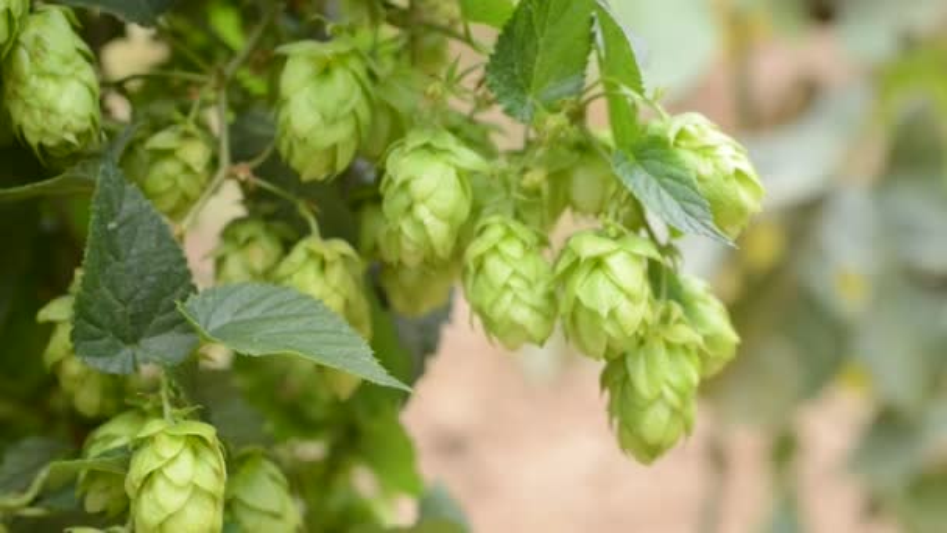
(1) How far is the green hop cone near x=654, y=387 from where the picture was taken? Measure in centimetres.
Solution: 59.4 cm.
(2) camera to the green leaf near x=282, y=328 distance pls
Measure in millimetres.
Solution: 582 mm.
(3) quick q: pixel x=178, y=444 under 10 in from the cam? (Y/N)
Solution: N.
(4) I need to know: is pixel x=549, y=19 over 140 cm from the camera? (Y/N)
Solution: N.
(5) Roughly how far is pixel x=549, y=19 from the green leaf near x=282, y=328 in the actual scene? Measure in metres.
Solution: 0.101 m.
